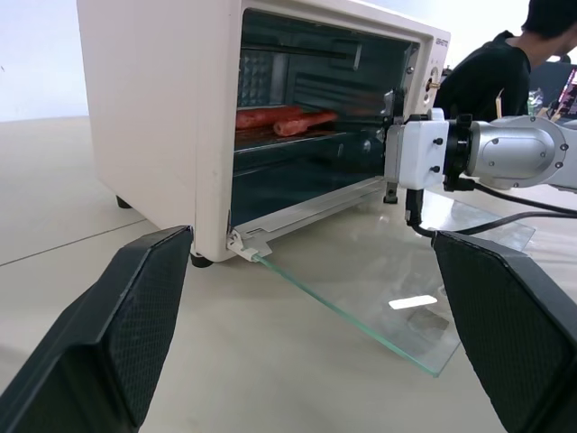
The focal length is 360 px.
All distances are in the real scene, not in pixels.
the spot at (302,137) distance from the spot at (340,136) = 4.8 cm
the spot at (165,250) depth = 8.1 cm
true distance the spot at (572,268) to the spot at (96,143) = 48.8 cm
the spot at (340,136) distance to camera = 41.4 cm
